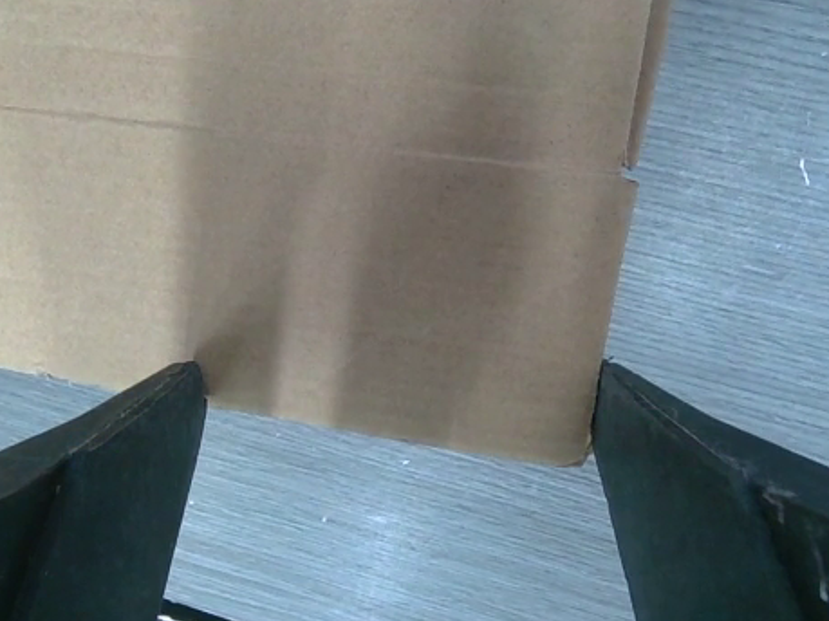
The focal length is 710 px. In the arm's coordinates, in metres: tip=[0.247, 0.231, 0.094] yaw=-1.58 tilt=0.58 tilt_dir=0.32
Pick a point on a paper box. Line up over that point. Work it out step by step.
Paper box: at (286, 116)
Going straight down, the gripper lands at: (388, 373)
Offset right in the image ≈ -0.018 m
Offset up in the image ≈ 0.053 m
Image right, in the arm's axes = (cos(yaw), sin(yaw)) = (cos(-1.58), sin(-1.58)) = (-0.009, -1.000)
Image up, in the arm's axes = (-sin(yaw), cos(yaw)) = (1.000, -0.009)
Move = offset right × image right + offset up × image up = -0.018 × (-0.009, -1.000) + 0.053 × (1.000, -0.009) = (0.053, 0.018) m
New position = tip + move = (0.247, 0.231) + (0.053, 0.018) = (0.300, 0.249) m
Distance to move = √(0.053² + 0.018²) = 0.056 m
Already lined up (within 0.02 m)? 0.056 ≥ 0.02, so no
